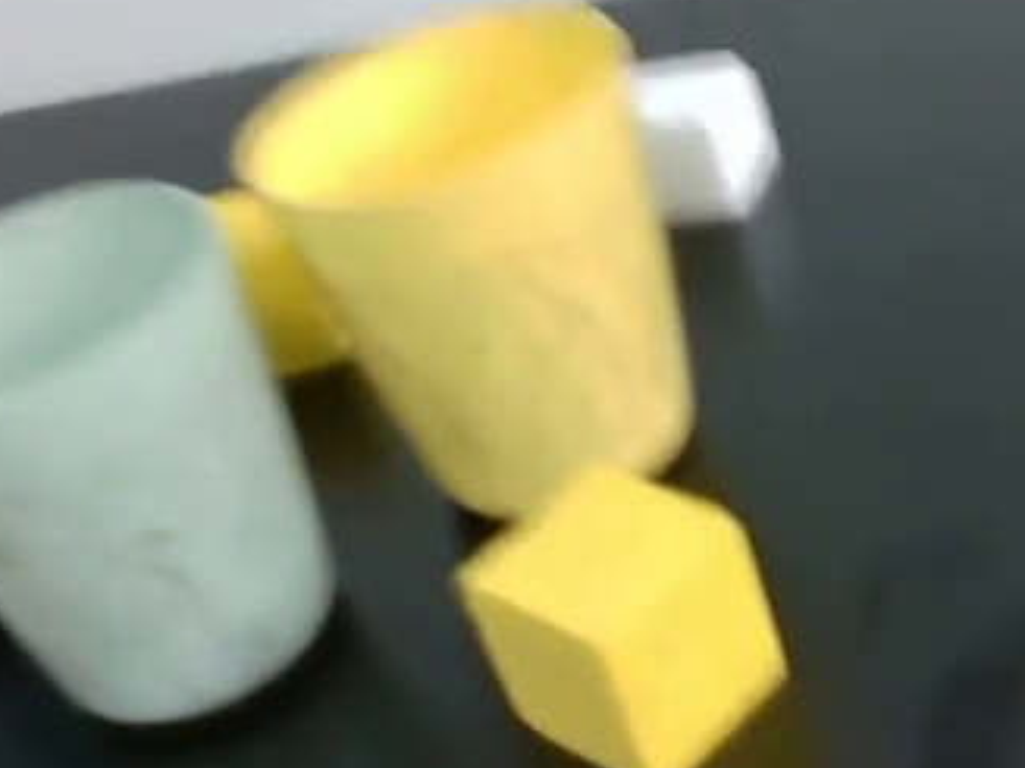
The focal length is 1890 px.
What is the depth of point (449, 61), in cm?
38.7
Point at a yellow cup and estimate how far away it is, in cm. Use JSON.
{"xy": [528, 293], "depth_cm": 33.9}
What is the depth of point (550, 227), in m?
0.334
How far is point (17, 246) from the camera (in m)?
0.368
